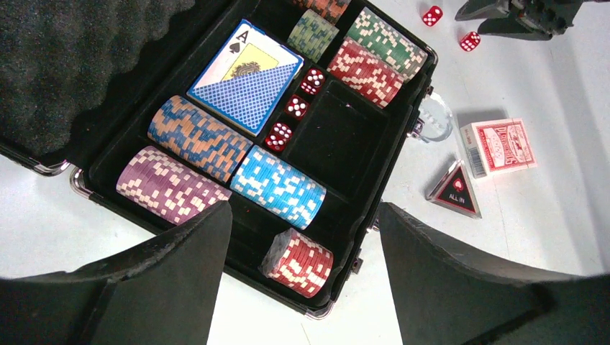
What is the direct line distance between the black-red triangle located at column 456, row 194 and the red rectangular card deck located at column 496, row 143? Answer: Approximately 8.7 centimeters
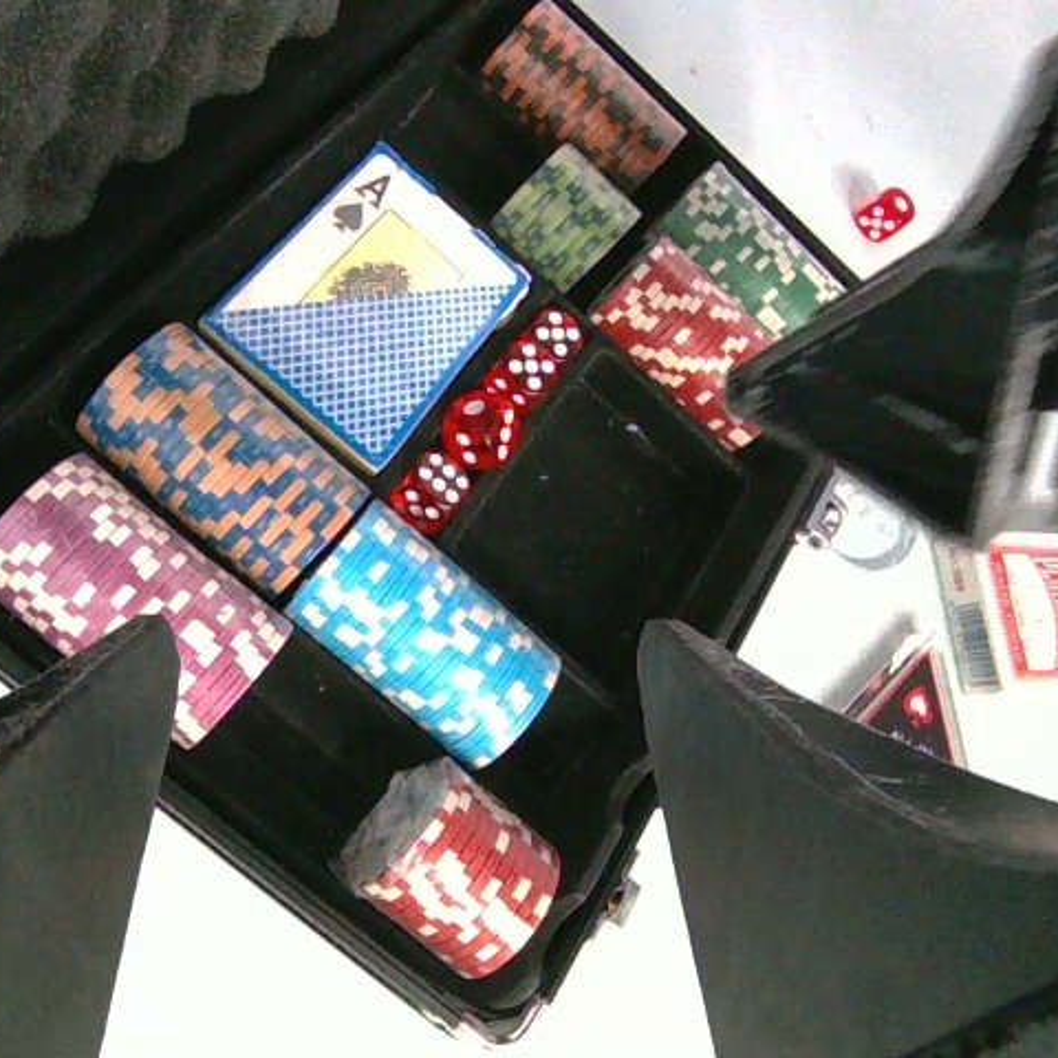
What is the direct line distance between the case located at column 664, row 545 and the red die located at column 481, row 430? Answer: Approximately 8.4 centimeters
